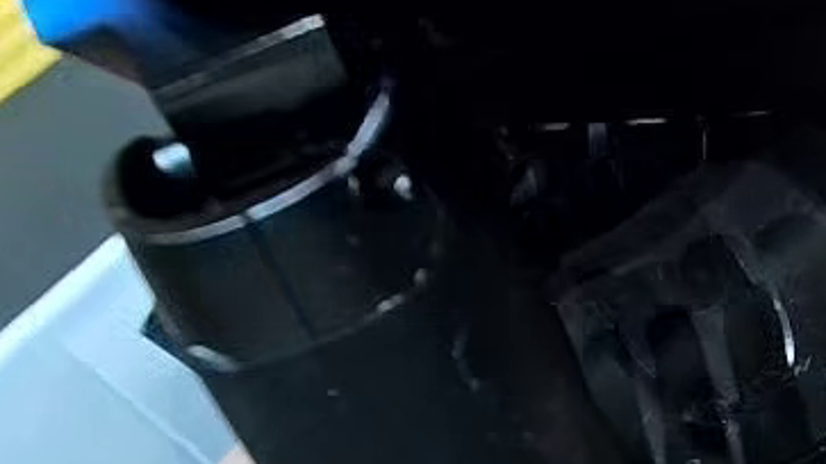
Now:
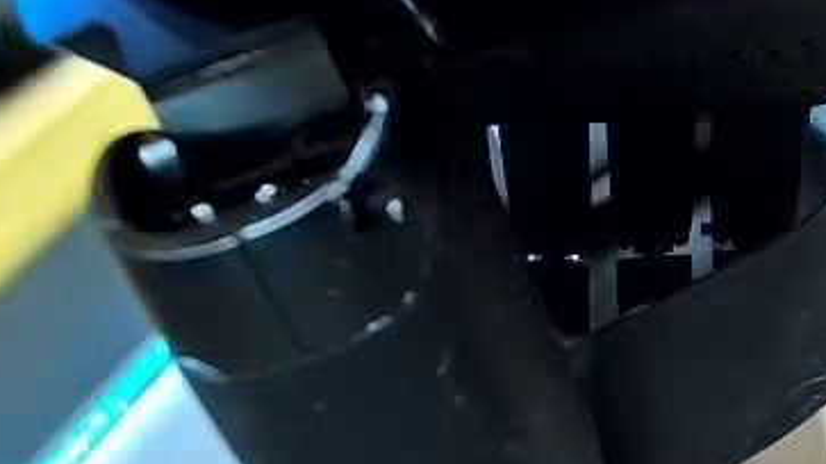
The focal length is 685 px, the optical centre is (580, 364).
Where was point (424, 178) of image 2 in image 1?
on the gripper
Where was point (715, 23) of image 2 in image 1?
on the gripper
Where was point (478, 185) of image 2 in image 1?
on the gripper
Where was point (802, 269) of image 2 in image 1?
moved
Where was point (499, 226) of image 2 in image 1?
on the gripper
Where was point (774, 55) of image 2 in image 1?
on the gripper
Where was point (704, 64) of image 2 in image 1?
on the gripper
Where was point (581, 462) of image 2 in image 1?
on the gripper
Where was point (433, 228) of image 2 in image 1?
on the gripper
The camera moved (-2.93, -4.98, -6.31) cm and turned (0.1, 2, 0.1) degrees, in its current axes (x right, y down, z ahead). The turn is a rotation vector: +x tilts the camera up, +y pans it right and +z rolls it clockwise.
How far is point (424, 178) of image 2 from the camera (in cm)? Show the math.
Match in image 1: it moves with the camera, so can't triangulate
Estimated depth ~ 5.3 cm
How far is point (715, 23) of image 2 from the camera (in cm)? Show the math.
Match in image 1: it moves with the camera, so can't triangulate
Estimated depth ~ 5.3 cm
